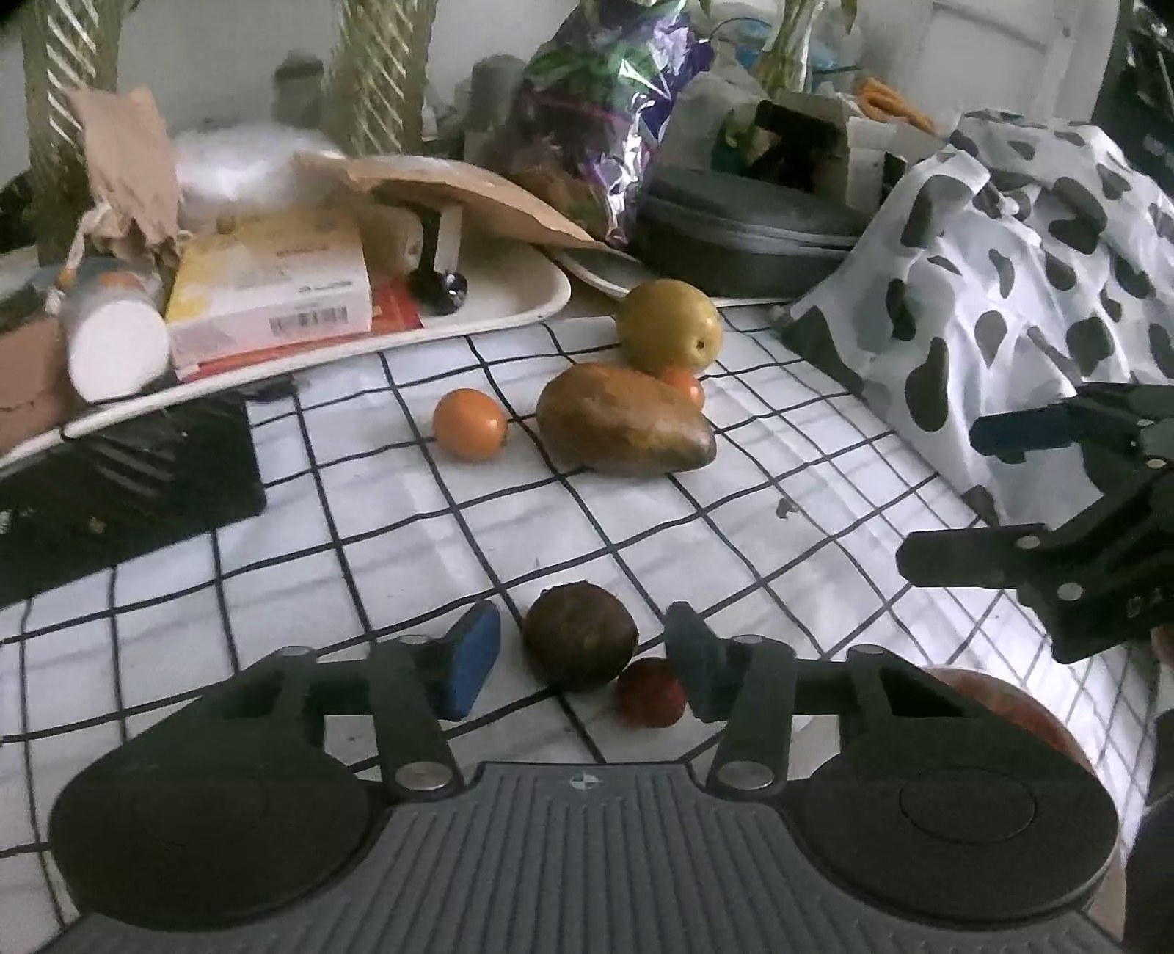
Would you say the brown fruit at (x=609, y=419) is wider than 7 centimeters? Reply YES or NO.
Answer: NO.
What's the biggest dimension of the brown fruit at (x=609, y=419)? Tell me briefly.
Answer: 7.6 centimeters or so.
What's the camera's distance to the green fruit at (x=666, y=323)? Tell me briefly.
Answer: It's 25.7 centimeters away.
How far is the brown fruit at (x=609, y=419) located from the green fruit at (x=666, y=323)? Tell me briefly.
Answer: About 8.0 centimeters, straight-line.
